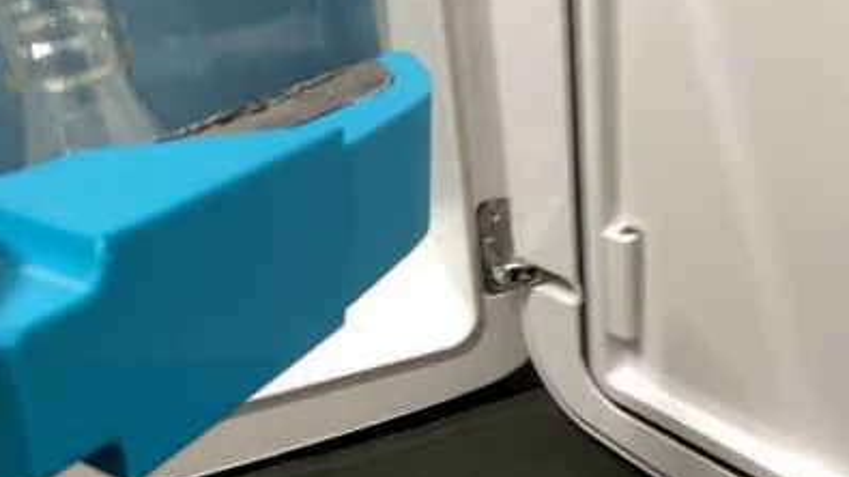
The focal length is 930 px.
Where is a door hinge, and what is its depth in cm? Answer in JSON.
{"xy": [508, 271], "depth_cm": 28.6}
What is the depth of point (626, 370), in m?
0.270
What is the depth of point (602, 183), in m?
0.246
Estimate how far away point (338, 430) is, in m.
0.317
